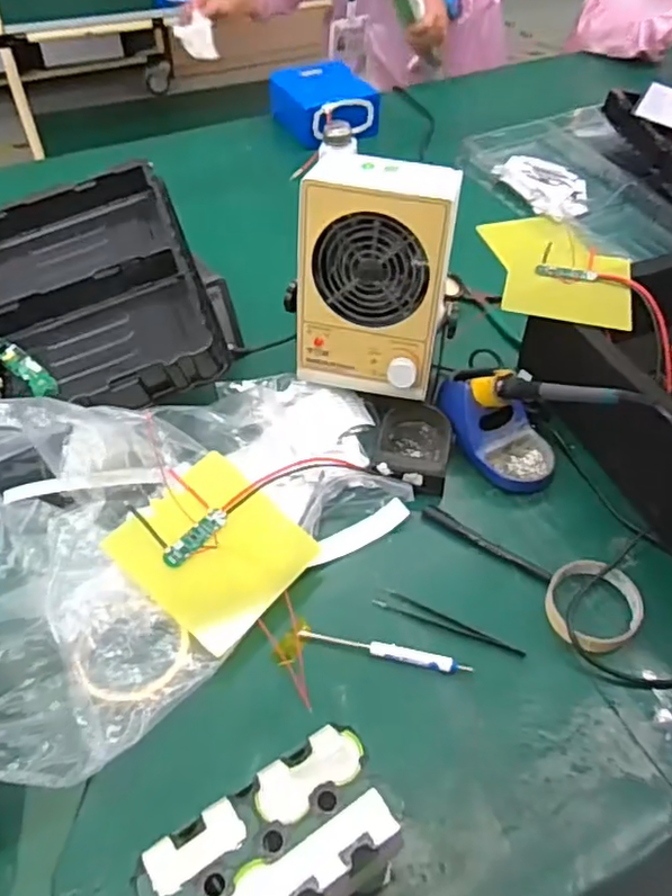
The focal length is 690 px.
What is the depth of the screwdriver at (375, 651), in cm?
59.2
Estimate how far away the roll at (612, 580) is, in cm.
61.6
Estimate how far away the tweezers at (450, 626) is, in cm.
61.3
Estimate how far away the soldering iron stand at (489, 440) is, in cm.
72.9
